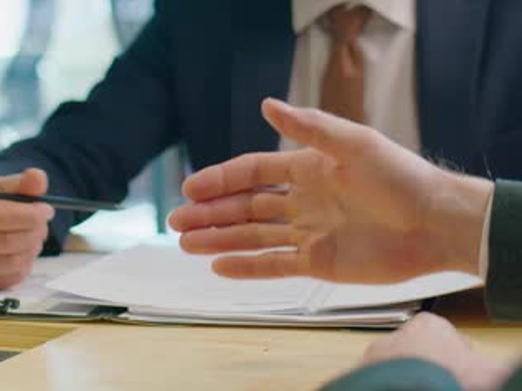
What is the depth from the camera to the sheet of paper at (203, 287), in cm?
114.3
